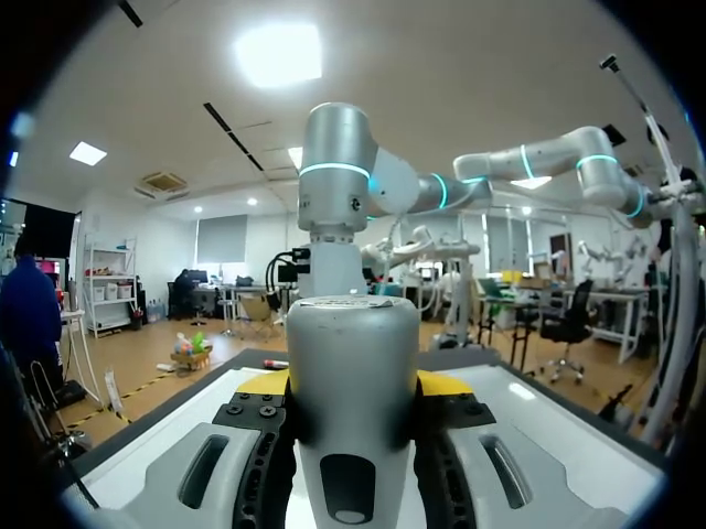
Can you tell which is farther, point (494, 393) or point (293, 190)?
point (293, 190)

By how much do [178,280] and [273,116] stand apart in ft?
13.91

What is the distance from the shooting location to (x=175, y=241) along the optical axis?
13.484 feet

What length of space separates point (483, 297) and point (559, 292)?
2140 millimetres

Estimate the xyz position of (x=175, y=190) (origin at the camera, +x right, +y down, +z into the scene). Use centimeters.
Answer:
(-337.6, -153.2, 313.4)

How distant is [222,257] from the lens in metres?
4.58

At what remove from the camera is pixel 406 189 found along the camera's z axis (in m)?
0.36

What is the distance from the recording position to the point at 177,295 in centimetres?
406.9

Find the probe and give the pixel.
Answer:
(354, 365)

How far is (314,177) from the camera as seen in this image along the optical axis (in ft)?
0.90

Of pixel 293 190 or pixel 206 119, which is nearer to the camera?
pixel 206 119

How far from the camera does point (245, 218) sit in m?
4.72

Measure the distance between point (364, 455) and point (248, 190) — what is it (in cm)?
437.5

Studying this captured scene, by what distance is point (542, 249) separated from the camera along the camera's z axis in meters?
4.10

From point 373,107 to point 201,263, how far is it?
4.74 metres

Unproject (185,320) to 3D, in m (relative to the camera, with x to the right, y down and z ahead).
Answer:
(-3.751, 1.027, 3.987)

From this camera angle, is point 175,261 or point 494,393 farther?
point 175,261

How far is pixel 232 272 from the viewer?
459.7 cm
